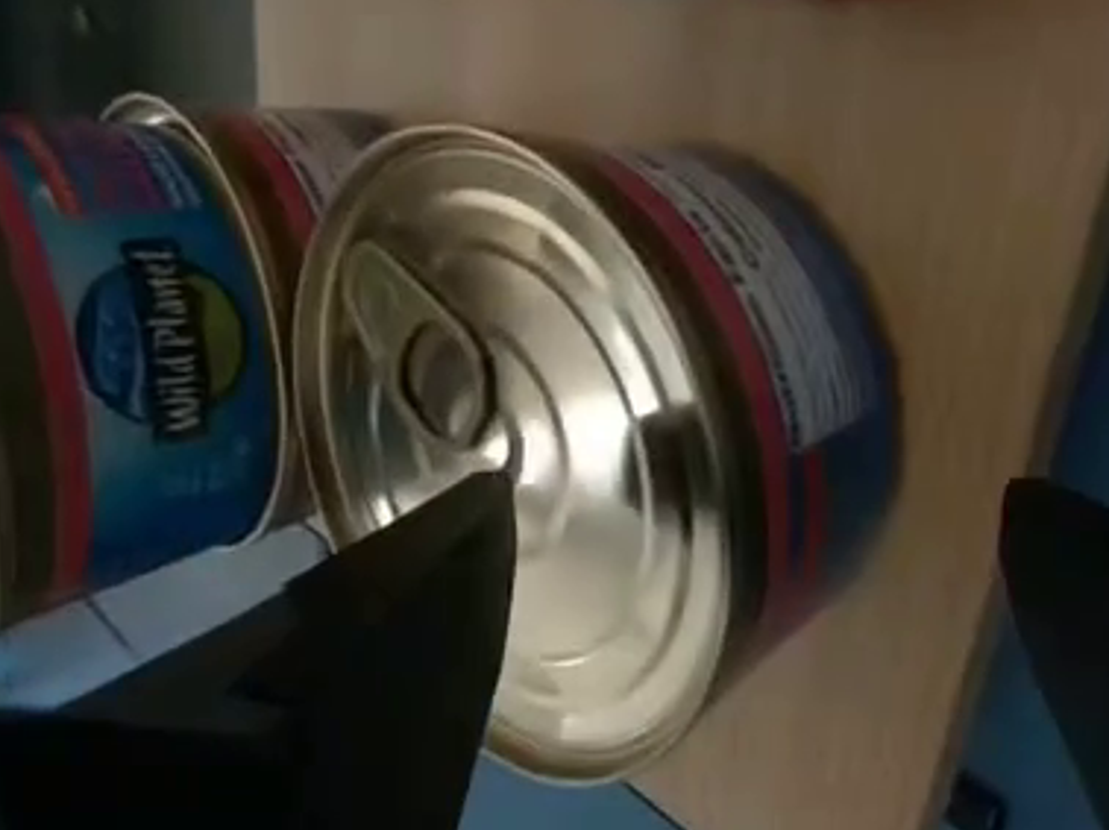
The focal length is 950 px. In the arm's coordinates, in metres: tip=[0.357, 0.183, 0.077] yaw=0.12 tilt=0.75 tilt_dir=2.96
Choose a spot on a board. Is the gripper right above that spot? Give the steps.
Board: at (1034, 209)
Going straight down, the gripper lands at: (775, 529)
Offset right in the image: about 0.017 m
Offset up in the image: about 0.036 m
Image right, in the arm's axes = (cos(yaw), sin(yaw)) = (cos(0.12), sin(0.12)) = (0.993, 0.120)
Image up, in the arm's axes = (-sin(yaw), cos(yaw)) = (-0.120, 0.993)
Move = offset right * image right + offset up * image up = 0.017 * (0.993, 0.120) + 0.036 * (-0.120, 0.993) = (0.013, 0.038) m
New position = tip + move = (0.357, 0.183) + (0.013, 0.038) = (0.370, 0.221) m
Length of the move = sqrt(0.013^2 + 0.038^2) = 0.040 m
Lined up (within 0.02 m)? 0.040 >= 0.02, so no
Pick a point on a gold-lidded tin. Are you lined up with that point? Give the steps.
Gold-lidded tin: at (594, 444)
Going straight down, the gripper lands at: (775, 529)
Offset right in the image: about -0.015 m
Offset up in the image: about 0.010 m
Image right, in the arm's axes = (cos(yaw), sin(yaw)) = (cos(0.12), sin(0.12)) = (0.993, 0.120)
Image up, in the arm's axes = (-sin(yaw), cos(yaw)) = (-0.120, 0.993)
Move = offset right * image right + offset up * image up = -0.015 * (0.993, 0.120) + 0.010 * (-0.120, 0.993) = (-0.016, 0.008) m
New position = tip + move = (0.357, 0.183) + (-0.016, 0.008) = (0.341, 0.191) m
Length of the move = sqrt((-0.016)^2 + 0.008^2) = 0.018 m
Lined up (within 0.02 m)? 0.018 < 0.02, so yes
